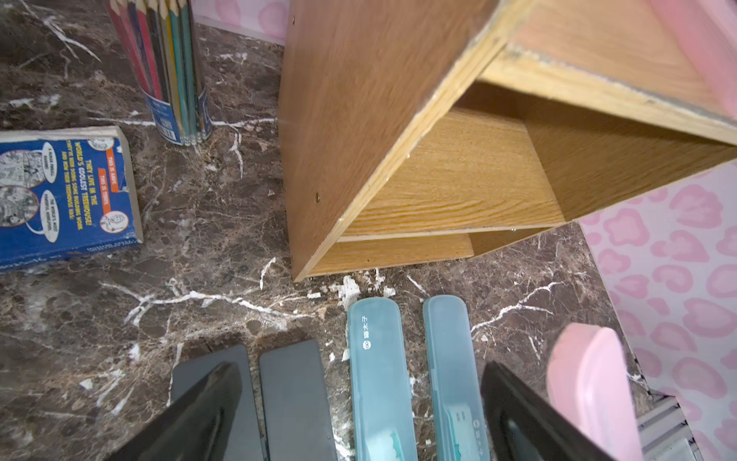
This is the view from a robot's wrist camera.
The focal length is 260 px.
Operator: In the tool frame, what's the up/down move from the current aim to the blue lid @ <380, 377>? Round it.
Robot: Offset is 0.22 m down.
Operator: I need to point straight at the blue book @ <67, 186>. How much left/right, how much up/down? Round it.
Robot: Just 0.30 m left and 0.01 m up.
Operator: how far do the fingers have to go forward to get to the blue book @ <67, 186>
Round it.
Robot: 0.19 m along the approach axis.
Operator: What's the forward offset of the blue lid @ <380, 377> from the fingertips along the tool axis? Round it.
Robot: 0.15 m.
